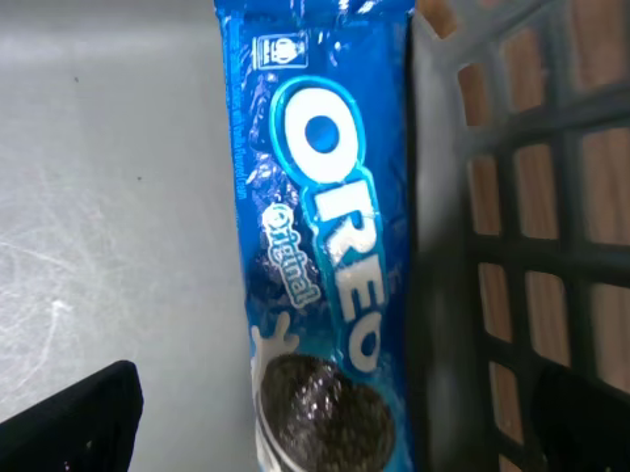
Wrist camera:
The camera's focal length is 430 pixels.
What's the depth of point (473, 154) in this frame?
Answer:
5.5 in.
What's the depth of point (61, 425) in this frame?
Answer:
2.9 in.
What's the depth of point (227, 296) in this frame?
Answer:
5.9 in.
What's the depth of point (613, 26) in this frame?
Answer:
3.5 in.
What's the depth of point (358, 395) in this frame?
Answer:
5.1 in.
